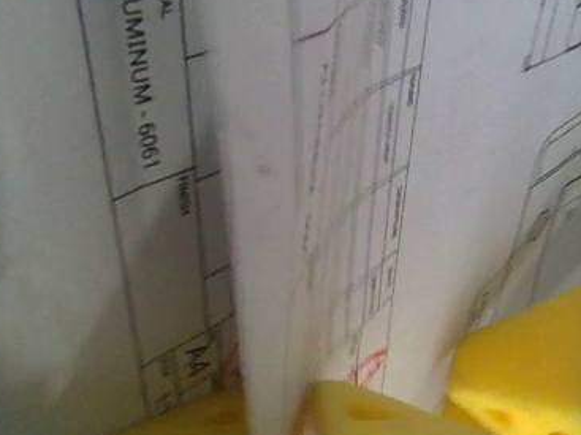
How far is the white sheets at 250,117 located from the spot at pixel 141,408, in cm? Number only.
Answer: 3.9
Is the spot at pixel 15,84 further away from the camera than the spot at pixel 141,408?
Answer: nope
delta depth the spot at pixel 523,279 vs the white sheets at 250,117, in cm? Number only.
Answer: 9.3
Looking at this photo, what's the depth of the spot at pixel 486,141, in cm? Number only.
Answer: 11.3
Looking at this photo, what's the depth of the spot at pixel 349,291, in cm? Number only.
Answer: 9.6
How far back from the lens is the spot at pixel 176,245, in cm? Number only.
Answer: 7.1
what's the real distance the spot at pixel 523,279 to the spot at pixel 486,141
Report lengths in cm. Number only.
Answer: 6.0
